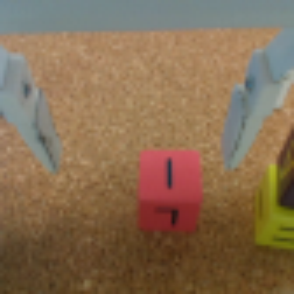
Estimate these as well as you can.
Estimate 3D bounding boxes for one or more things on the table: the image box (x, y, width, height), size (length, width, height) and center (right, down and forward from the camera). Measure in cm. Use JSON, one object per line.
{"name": "red cube", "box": [140, 150, 63, 81], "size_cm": [3.4, 3.3, 3.7], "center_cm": [1.3, 2.7, 21.6]}

